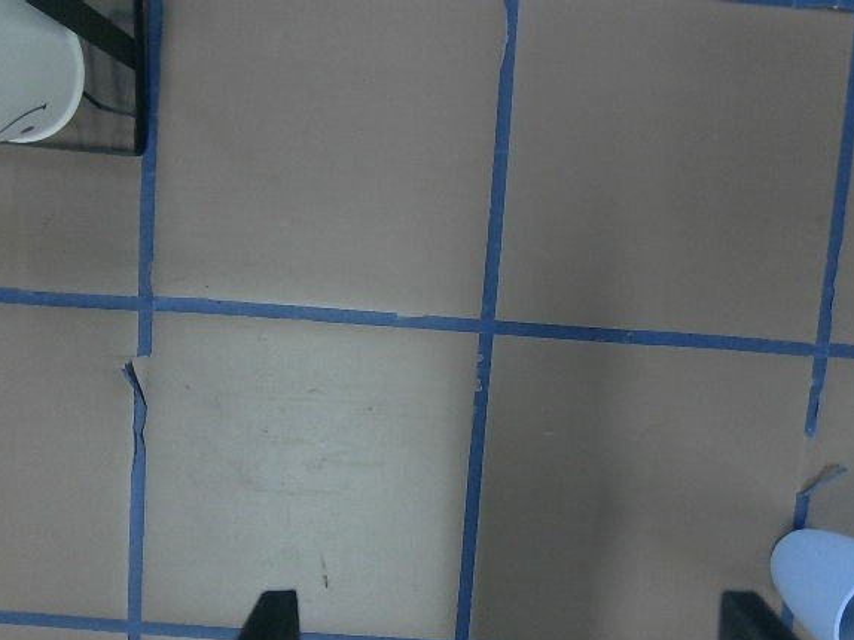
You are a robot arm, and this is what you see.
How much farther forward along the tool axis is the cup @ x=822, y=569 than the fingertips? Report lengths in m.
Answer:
0.275 m
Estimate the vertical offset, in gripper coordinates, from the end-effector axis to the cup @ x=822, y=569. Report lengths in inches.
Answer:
Down 4.3 in
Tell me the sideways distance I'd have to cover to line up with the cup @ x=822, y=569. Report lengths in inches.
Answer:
Right 9.0 in
